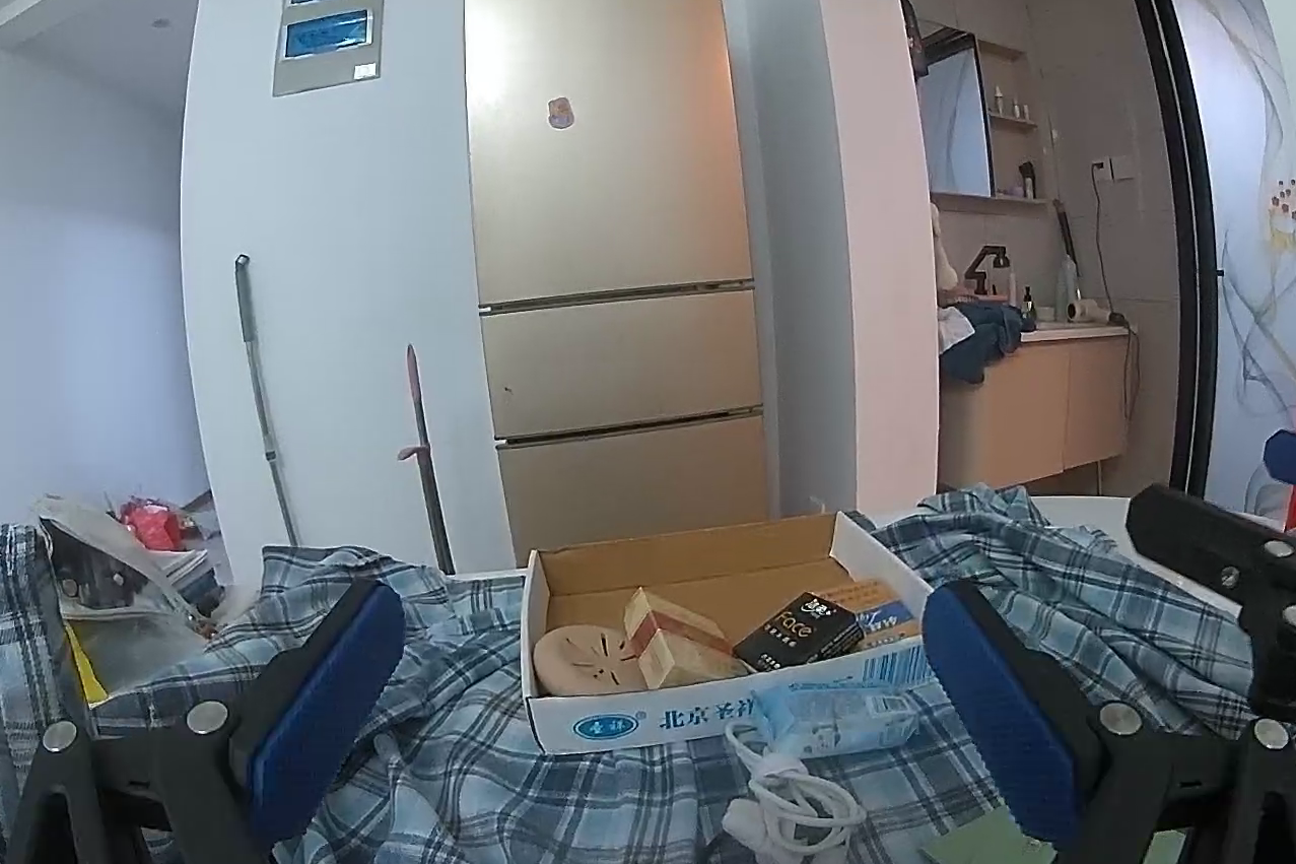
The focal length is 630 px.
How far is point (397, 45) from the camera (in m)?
1.395
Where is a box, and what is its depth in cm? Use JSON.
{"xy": [736, 576], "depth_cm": 46.5}
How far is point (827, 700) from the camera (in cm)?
25.8
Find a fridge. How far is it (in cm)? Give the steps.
Location: (612, 241)
Edges: (475, 245), (745, 220)
Size in the image = sqrt((745 - 475)^2 + (245 - 220)^2) = 271 px
Real size ≈ 50.8 cm
Depth = focal length * real size / size in the image = 630 * 50.8 / 271 = 118.1 cm
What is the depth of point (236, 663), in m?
0.269
